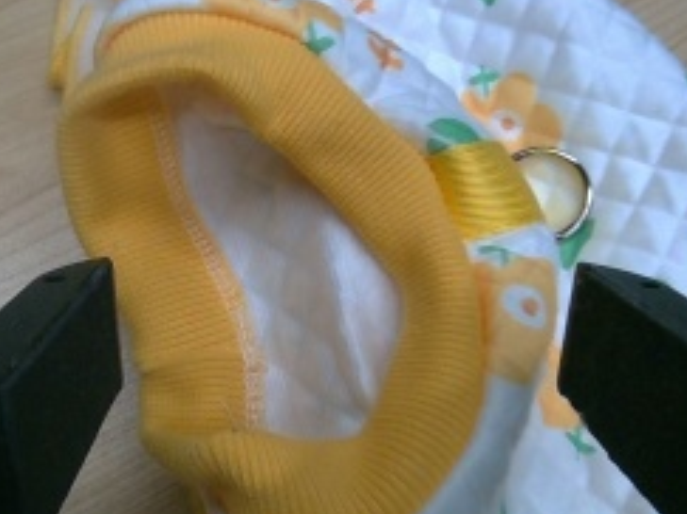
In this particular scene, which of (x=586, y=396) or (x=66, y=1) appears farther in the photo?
(x=66, y=1)

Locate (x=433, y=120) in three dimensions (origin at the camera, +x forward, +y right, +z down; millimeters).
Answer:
(129, 18, -28)

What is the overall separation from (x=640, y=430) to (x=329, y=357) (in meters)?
0.06

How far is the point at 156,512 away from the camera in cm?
12.6

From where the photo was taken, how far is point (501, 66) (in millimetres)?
170

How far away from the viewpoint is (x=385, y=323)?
12.1 cm

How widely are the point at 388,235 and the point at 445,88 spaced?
3.9cm

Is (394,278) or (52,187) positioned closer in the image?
(394,278)

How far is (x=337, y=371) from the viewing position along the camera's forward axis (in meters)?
0.12

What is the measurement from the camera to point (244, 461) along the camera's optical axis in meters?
0.10

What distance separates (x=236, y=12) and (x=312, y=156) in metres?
0.04

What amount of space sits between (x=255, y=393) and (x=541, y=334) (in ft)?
0.18

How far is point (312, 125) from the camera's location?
11.8 cm

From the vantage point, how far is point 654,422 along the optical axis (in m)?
0.08

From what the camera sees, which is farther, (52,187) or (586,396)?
(52,187)

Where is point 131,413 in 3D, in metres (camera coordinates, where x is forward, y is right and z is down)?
(0.132, -0.047, 0.035)

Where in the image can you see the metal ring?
(552, 184)

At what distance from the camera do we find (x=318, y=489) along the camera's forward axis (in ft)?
0.31
